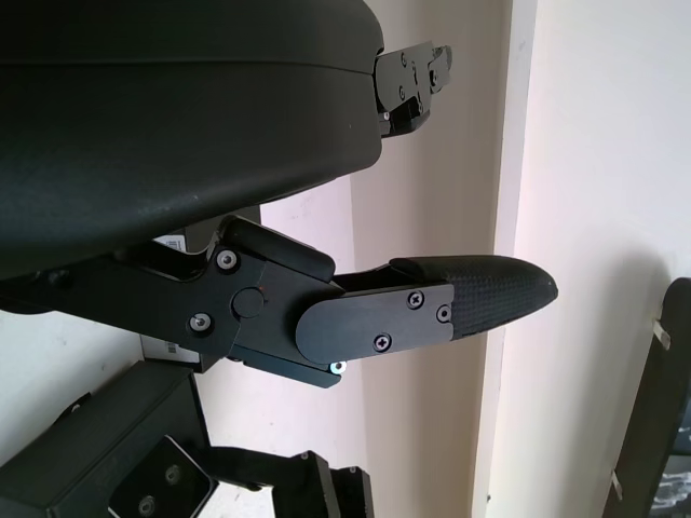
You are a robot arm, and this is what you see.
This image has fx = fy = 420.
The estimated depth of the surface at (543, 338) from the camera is 23 cm.
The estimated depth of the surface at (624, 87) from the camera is 19 cm.
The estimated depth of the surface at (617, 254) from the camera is 21 cm.
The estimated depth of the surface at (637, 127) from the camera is 19 cm.
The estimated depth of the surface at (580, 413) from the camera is 24 cm.
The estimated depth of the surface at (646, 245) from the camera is 20 cm.
